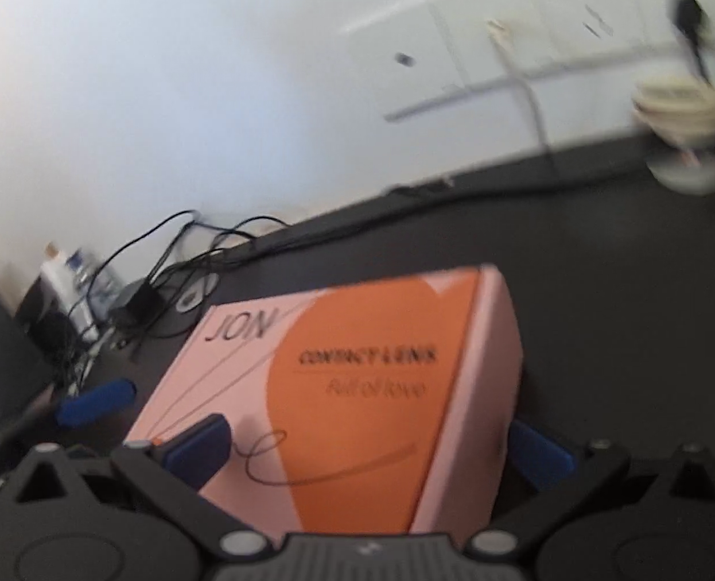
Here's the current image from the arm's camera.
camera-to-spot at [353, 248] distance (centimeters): 36.2
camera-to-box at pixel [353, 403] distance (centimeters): 13.0
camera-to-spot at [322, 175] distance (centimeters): 43.6
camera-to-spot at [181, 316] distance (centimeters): 43.7
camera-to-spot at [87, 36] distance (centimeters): 37.5
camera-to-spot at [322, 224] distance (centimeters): 42.3
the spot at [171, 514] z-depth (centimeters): 6.1
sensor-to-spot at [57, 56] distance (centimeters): 39.8
